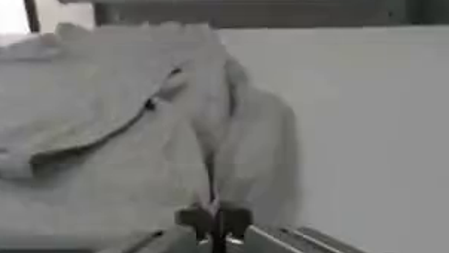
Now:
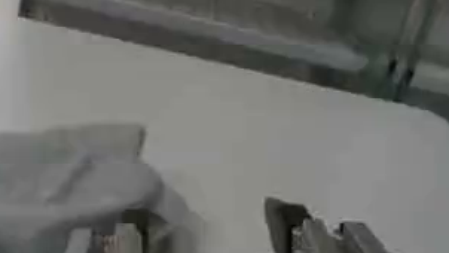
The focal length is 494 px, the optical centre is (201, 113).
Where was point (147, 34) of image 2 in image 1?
[225, 9]
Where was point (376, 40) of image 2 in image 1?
out of view
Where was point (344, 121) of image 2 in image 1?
out of view
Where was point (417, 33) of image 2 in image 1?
out of view
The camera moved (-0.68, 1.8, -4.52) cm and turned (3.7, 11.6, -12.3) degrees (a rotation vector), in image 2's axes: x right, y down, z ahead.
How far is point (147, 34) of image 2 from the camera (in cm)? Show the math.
Same point in image 1: (225, 9)
Lens distortion: small
Corrected for the turn = (225, 9) rotated by (-3.7, -11.6, 12.3) degrees = (144, 38)
Disparity in y = 38 - 34 = 4 px, too small to triangulate
Depth by eye ≈ 146.4 cm
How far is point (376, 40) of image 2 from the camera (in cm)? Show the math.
Same point in image 1: out of view, so can't triangulate
Depth by eye ≈ 116.7 cm
